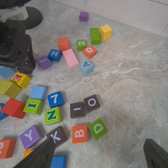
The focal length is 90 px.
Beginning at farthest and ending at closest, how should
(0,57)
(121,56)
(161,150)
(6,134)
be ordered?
(121,56) > (6,134) > (0,57) > (161,150)

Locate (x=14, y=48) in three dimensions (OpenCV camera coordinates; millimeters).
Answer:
(-116, -56, 186)

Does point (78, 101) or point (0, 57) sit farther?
point (78, 101)

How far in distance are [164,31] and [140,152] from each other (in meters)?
0.39

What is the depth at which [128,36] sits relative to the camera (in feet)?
1.07

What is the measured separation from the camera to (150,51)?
28.4 centimetres

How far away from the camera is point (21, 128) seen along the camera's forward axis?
224 millimetres

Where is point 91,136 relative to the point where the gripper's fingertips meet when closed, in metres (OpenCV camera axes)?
(0.001, 0.050, 0.106)

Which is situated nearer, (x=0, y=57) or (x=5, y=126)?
(x=0, y=57)

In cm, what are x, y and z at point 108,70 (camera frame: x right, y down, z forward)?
(7.4, -3.5, 27.0)

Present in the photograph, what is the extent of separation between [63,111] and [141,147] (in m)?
0.19

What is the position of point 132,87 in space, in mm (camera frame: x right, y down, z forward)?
(131, 10, 236)

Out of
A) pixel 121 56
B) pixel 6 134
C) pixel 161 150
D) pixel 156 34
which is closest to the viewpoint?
pixel 161 150

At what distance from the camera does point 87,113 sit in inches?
8.66

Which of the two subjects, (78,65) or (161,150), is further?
(78,65)

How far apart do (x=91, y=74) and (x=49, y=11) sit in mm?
355

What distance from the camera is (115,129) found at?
19.6 cm

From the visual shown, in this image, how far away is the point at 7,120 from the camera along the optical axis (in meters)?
0.24

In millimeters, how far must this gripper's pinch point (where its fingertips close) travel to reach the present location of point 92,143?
116

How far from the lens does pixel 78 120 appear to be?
21.6cm

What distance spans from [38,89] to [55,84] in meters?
0.04

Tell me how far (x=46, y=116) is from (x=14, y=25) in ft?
0.55

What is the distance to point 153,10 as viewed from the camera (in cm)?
30.1

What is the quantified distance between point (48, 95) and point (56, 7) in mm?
406

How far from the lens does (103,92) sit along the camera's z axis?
240 mm

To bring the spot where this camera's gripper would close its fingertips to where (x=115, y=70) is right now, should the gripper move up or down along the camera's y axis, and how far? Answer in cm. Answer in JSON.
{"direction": "up", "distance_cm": 9.1}

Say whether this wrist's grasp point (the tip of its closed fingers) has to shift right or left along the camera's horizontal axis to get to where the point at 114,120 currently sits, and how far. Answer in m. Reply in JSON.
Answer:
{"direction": "right", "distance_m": 0.054}
